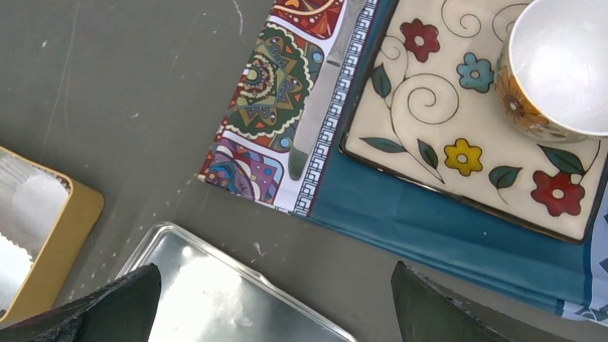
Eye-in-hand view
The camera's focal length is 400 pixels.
- I want a half-size crop that excludes the part of the flowered plate @ <430, 125>. Which half do I discard, left or right?
(a) right
(b) left
- (a)
- Suppose the robot picks up the knife @ <318, 103>, then the cup @ <551, 82>. Which way does its hand move between the picks, right or left?
(a) left
(b) right
- (b)
- If someone looked at this image through the back of the sheet, on which side of the cup @ <551, 82> would they see the knife @ <318, 103>, left or right?
(a) right
(b) left
- (a)
